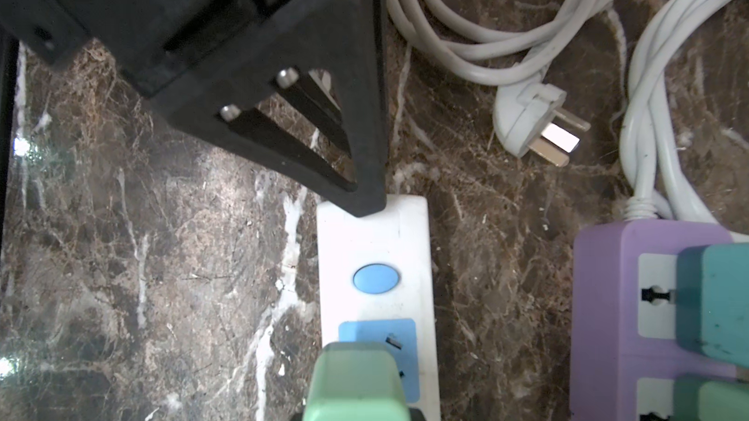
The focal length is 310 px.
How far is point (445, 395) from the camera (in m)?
0.16
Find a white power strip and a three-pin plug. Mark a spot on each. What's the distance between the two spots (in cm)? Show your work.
White power strip: at (375, 244), depth ≈ 13.8 cm
Three-pin plug: at (534, 124), depth ≈ 13.9 cm
Difference across the image ≈ 8.7 cm
Depth difference = 13.9 − 13.8 = 0.1 cm
Distance = √(difference across the image² + depth difference²) = √(8.7² + 0.1²) = 8.7 cm
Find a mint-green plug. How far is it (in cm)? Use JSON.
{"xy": [355, 408], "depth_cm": 7.2}
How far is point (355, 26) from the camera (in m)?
0.07
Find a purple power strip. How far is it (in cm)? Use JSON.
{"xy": [610, 360], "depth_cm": 13.6}
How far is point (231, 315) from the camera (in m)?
0.17
